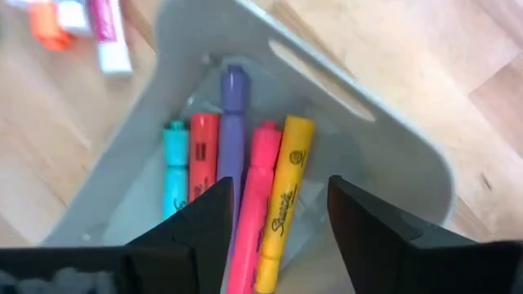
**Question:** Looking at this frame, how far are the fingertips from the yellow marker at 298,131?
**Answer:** 5.7 centimetres

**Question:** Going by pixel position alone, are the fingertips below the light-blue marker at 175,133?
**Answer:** yes

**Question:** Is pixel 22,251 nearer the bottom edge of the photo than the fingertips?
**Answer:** yes

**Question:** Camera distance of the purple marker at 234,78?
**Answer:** 16.3 centimetres

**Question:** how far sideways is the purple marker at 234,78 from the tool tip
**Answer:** left 2.6 centimetres

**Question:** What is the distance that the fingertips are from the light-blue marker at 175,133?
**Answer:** 9.2 centimetres

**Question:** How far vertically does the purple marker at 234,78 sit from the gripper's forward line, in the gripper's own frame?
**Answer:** up 3.6 centimetres

